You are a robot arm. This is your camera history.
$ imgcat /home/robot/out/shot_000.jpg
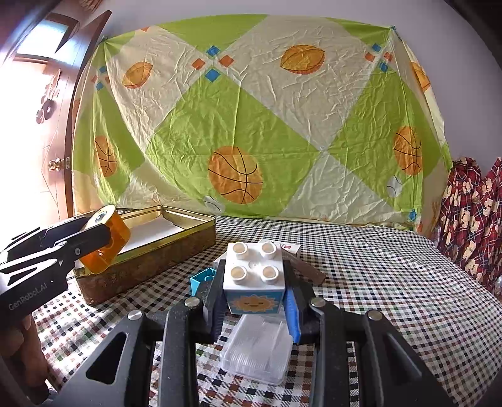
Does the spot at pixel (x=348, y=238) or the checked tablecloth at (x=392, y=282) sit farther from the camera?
The spot at pixel (x=348, y=238)

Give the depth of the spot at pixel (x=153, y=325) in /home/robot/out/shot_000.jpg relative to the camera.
~2.5 inches

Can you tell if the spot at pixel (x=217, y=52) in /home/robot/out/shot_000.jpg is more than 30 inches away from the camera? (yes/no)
No

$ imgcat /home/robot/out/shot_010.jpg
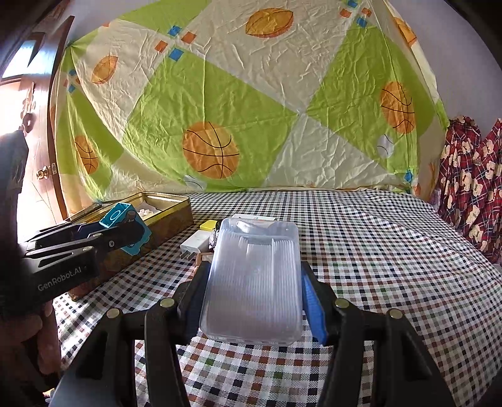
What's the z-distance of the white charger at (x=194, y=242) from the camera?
~10.3 inches

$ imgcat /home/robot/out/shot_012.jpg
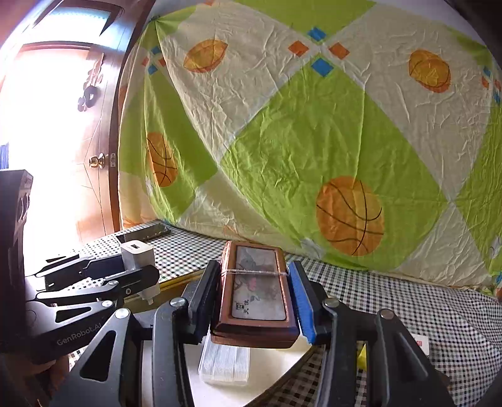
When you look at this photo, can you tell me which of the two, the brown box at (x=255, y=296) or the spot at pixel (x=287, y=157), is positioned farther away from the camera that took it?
The spot at pixel (x=287, y=157)

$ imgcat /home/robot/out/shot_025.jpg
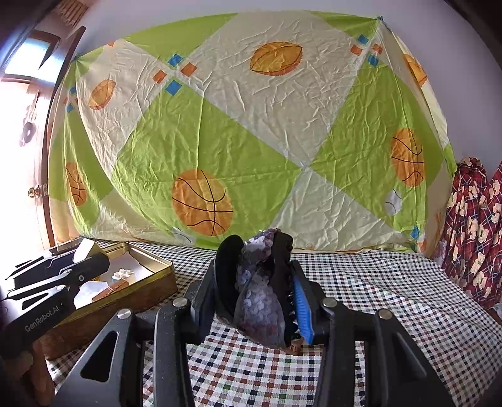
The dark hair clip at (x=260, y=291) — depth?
~3.6 inches

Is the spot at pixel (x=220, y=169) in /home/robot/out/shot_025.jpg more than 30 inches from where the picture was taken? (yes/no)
No

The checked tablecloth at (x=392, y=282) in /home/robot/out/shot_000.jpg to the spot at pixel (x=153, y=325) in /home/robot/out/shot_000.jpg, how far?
~13.0 inches

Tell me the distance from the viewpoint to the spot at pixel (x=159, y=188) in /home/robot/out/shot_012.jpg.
~20.2 inches

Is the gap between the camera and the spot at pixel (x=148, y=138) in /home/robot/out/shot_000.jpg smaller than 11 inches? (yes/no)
No

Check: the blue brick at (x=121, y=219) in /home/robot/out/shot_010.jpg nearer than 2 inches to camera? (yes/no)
No

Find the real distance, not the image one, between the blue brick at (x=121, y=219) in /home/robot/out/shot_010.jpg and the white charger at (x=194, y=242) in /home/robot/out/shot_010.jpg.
~5.2 inches

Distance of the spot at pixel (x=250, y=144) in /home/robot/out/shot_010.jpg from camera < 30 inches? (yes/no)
Yes

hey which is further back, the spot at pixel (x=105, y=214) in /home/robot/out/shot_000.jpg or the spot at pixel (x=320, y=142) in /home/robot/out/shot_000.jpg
The spot at pixel (x=320, y=142) in /home/robot/out/shot_000.jpg

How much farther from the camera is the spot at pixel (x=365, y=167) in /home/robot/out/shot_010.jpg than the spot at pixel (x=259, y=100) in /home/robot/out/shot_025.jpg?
2.5 inches

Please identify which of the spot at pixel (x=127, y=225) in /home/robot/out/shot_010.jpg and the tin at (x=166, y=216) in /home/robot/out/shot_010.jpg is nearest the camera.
The spot at pixel (x=127, y=225) in /home/robot/out/shot_010.jpg

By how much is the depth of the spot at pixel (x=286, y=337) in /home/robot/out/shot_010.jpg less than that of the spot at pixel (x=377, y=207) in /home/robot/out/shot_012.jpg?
9.5 inches

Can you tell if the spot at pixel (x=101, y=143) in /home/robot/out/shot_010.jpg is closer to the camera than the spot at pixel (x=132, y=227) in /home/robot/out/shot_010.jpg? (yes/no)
No

